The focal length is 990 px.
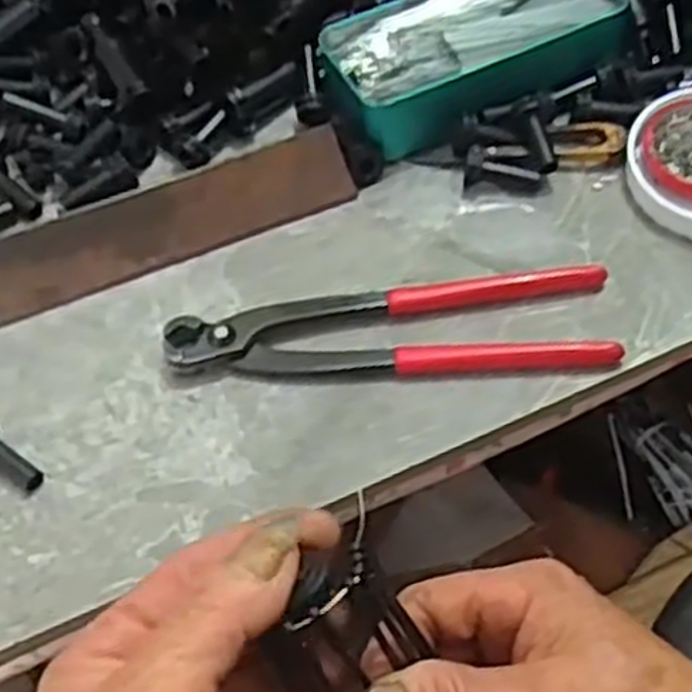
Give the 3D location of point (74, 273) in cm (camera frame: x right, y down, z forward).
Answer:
(-12.3, -3.1, 48.7)

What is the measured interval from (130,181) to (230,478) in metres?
0.172

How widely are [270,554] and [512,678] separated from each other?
0.084m

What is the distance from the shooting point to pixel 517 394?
43.1 cm

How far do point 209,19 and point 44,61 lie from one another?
9.1 cm

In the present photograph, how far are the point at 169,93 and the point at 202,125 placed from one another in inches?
0.89

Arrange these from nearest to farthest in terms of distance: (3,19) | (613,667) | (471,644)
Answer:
(613,667) → (471,644) → (3,19)

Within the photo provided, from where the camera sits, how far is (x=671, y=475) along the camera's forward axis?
1183mm

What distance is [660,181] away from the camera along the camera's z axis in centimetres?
48.5

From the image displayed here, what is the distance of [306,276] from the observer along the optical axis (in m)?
0.483

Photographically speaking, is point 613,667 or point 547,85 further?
point 547,85

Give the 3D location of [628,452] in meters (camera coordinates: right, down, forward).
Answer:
(0.357, 0.133, 1.217)

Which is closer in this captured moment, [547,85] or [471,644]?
[471,644]

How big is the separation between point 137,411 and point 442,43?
231 millimetres

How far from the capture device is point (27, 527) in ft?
1.388

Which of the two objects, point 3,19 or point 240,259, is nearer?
point 240,259

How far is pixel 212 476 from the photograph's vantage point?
0.427 meters

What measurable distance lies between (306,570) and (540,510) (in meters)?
0.986

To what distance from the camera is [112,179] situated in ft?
1.695

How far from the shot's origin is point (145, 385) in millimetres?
457

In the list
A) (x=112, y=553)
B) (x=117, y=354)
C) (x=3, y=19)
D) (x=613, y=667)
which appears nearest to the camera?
(x=613, y=667)

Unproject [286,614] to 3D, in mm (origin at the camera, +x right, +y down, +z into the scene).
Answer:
(-16, 71, 259)

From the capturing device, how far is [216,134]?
1.739 feet
